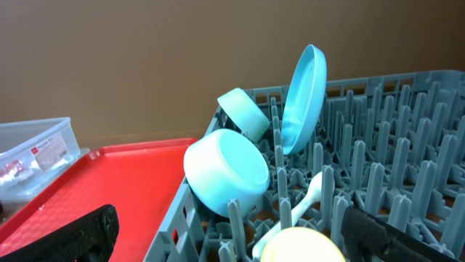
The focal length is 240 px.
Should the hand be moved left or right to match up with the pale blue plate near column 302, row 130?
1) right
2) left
1
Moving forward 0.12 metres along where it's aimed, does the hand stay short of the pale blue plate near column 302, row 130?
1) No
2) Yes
2
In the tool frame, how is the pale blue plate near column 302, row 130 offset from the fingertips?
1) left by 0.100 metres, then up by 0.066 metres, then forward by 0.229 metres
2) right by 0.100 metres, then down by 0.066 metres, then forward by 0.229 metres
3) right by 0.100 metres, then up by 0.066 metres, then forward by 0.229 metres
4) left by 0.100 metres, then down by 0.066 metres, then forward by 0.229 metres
2
